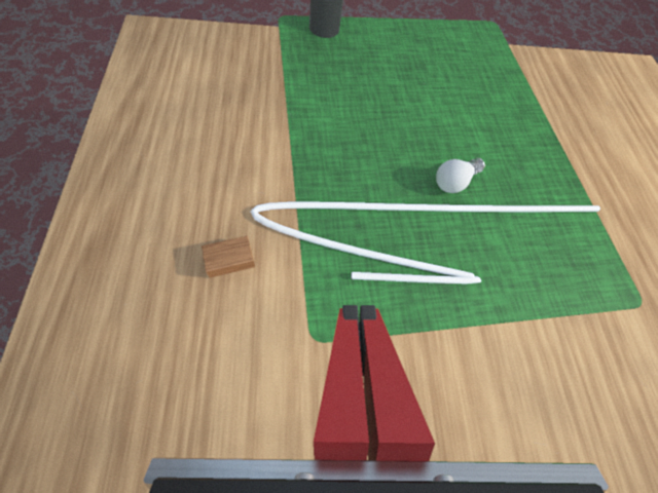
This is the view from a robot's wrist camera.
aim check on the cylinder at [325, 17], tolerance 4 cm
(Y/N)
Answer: N
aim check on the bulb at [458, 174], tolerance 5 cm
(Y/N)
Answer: N
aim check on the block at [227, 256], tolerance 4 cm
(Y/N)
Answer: N
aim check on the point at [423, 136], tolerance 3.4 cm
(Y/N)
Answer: N
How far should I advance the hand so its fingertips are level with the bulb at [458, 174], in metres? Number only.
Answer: 0.185
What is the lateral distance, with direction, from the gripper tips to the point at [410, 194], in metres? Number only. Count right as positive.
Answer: +0.061
